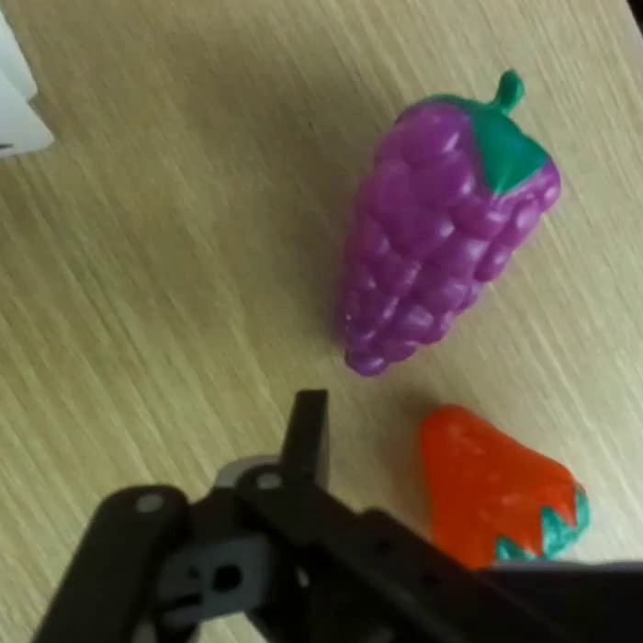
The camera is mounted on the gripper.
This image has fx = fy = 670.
1. How long is the purple grape-cluster toy @ (435, 239) physically?
7.0 cm
2. Can the hand, opened 6.6 cm, get around the purple grape-cluster toy @ (435, 239)? Reply YES or NO.
YES
3. Can you tell how far the orange-red strawberry-shaped toy @ (486, 487) is from the camera?
17.4 cm
4. Tell me the distance from the viewpoint to the purple grape-cluster toy @ (435, 239).
16.6 cm
